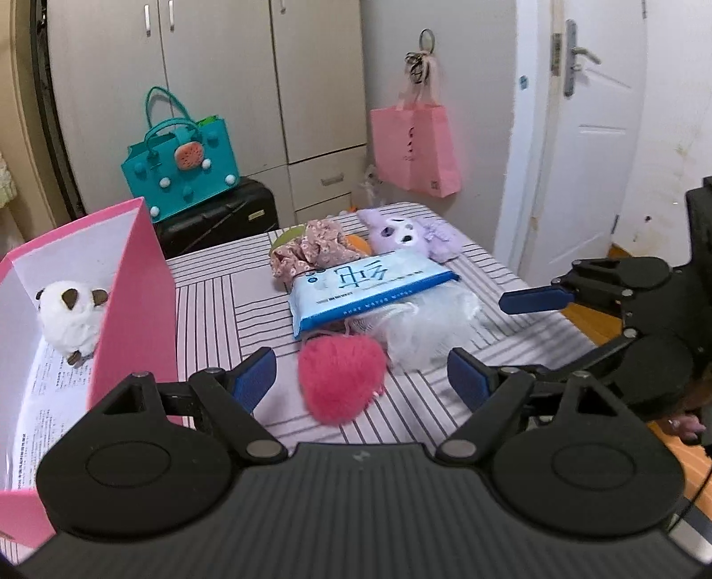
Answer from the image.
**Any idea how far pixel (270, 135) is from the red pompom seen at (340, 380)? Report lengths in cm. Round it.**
101 cm

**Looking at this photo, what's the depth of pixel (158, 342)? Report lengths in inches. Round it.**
9 in

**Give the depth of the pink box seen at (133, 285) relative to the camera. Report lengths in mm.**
198 mm

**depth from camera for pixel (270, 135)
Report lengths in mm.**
1011 mm

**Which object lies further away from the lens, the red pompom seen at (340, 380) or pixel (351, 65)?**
pixel (351, 65)

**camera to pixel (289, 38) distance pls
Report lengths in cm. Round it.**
86 cm

